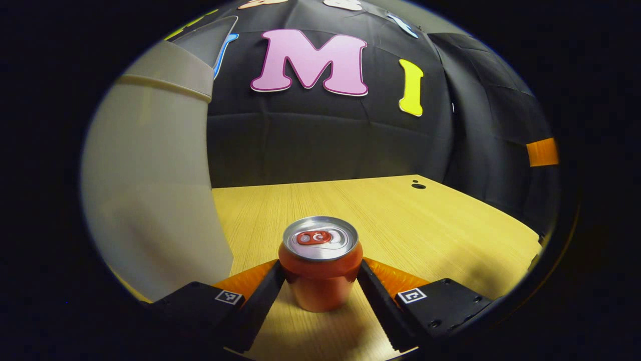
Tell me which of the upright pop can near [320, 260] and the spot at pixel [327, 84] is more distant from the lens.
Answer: spot at pixel [327, 84]
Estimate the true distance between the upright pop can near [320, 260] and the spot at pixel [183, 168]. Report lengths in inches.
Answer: 5.7
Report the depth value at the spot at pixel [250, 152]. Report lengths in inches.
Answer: 16.7
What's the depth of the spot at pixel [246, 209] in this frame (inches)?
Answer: 13.9
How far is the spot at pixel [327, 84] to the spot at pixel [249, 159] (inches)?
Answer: 13.5
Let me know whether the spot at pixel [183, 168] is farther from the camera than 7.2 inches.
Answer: No
